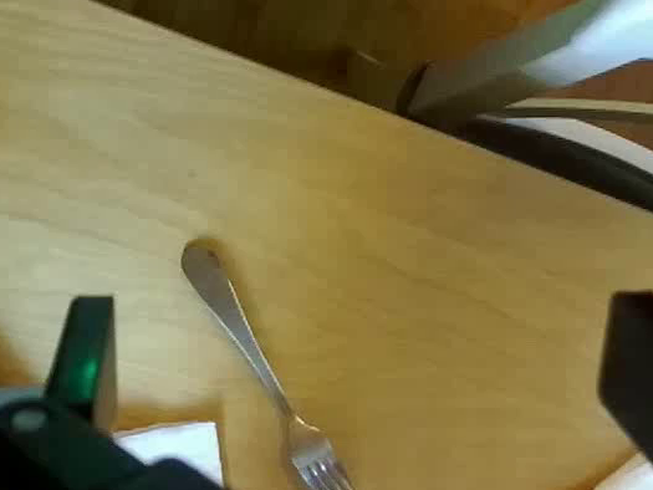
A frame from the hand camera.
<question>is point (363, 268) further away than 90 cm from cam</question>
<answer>No.</answer>
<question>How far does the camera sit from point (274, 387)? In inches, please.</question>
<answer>Approximately 23.5 in.</answer>
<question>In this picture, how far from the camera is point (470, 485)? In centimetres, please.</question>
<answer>Approximately 64.2 cm.</answer>
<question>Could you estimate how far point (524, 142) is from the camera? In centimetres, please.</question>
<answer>Approximately 74.3 cm.</answer>
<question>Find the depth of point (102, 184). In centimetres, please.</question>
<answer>Approximately 55.7 cm.</answer>
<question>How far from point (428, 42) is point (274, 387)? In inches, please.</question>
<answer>Approximately 29.9 in.</answer>
